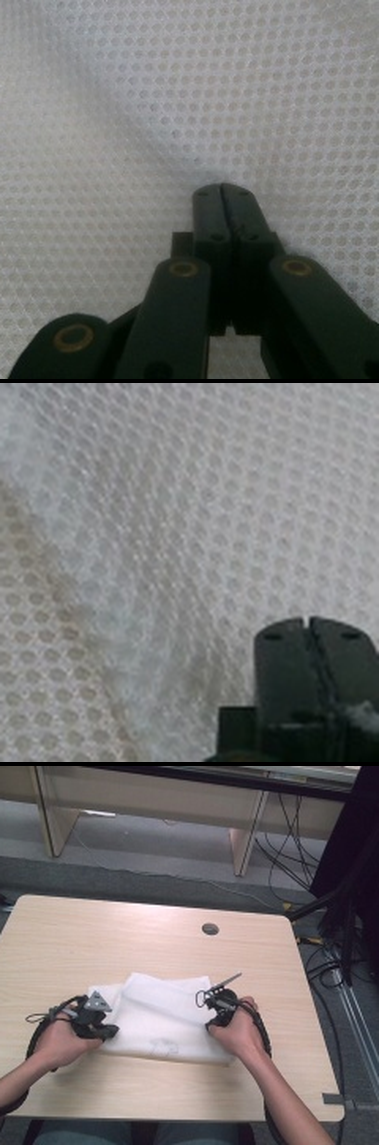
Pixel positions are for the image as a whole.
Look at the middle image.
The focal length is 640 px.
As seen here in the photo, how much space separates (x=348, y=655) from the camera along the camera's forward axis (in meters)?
0.09

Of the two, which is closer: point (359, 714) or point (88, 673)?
point (359, 714)

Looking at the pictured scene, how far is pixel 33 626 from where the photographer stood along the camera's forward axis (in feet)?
0.47

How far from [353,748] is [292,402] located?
11.8cm

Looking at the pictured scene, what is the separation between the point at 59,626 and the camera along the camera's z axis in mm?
144

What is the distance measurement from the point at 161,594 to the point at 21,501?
0.04 m

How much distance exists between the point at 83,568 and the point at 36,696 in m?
0.03

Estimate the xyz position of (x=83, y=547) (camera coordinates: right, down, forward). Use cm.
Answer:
(-2.3, -0.5, 14.7)

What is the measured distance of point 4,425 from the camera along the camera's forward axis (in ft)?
0.52

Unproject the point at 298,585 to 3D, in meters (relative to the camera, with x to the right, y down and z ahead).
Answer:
(0.026, 0.003, 0.150)

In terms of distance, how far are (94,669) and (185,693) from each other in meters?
0.02

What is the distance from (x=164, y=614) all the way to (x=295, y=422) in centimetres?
6.4

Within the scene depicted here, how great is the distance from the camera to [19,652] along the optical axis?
5.60 inches

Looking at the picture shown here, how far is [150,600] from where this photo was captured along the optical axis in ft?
0.48

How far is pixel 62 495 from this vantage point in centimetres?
15.2

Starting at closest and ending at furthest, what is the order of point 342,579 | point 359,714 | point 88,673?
point 359,714 < point 88,673 < point 342,579

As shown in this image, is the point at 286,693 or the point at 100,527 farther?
the point at 100,527

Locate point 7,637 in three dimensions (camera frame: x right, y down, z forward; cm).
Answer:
(-4.0, 1.5, 14.4)

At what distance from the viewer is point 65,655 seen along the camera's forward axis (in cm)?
14.0

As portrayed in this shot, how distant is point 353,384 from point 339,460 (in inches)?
0.96

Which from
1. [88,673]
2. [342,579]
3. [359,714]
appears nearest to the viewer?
[359,714]

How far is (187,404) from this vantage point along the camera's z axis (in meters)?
0.17
